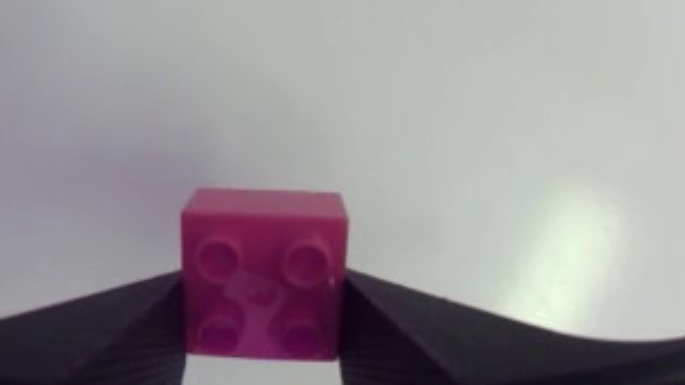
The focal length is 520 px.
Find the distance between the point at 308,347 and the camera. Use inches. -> 3.9
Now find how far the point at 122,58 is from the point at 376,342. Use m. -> 0.143
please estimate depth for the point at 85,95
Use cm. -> 16.8
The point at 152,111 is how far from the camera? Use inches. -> 6.7
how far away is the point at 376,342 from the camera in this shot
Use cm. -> 7.6
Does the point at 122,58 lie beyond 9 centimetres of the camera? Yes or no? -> yes
